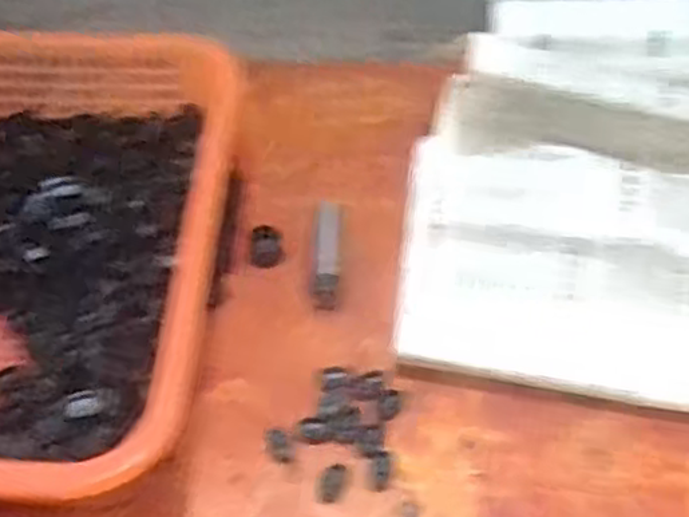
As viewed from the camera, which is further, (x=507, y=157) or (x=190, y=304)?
(x=507, y=157)

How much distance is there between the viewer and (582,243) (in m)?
0.564

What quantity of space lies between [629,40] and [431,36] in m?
0.144

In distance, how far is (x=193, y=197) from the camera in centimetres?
51.5

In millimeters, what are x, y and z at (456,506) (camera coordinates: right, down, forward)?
(62, 136, 498)

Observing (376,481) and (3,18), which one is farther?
(3,18)

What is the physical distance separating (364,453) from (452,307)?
10.7 cm

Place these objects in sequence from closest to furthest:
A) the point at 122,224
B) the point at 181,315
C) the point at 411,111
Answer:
1. the point at 181,315
2. the point at 122,224
3. the point at 411,111

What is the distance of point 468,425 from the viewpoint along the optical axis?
20.74 inches

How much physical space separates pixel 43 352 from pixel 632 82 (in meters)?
0.398

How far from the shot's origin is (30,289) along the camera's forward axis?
578 millimetres

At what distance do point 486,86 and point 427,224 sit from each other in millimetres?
96

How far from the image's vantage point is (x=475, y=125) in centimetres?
57.7

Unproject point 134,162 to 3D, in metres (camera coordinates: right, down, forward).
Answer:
(-0.145, -0.066, 0.625)

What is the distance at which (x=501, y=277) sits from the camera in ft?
1.852

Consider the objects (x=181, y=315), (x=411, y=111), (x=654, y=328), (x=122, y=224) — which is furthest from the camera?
(x=411, y=111)

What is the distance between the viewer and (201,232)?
0.509 meters

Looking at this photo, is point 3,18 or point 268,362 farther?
point 3,18

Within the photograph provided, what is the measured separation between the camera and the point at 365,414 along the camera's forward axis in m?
0.531

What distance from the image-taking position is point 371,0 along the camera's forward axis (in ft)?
2.241

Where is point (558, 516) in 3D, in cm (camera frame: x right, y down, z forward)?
(11.6, 13.9, 49.1)

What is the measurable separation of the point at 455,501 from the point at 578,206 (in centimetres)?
19.9

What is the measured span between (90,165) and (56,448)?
216mm
